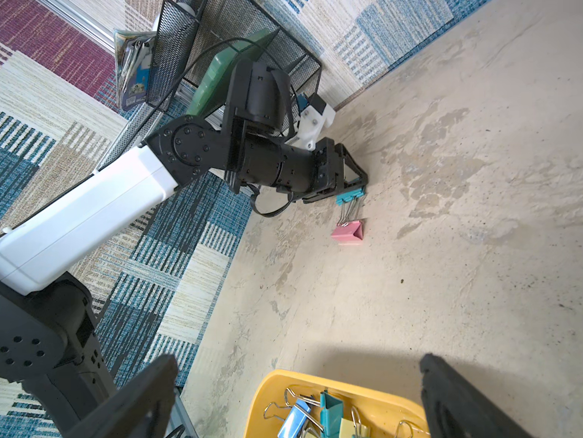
Input: Lateral shift needed to align the end effector with the pink binder clip in m? Tell me briefly.
Output: It's 0.073 m to the right.
Input: Suppose you drive the end effector forward by 0.6 m. Would you still come up short of the pink binder clip? True or false?
Output: False.
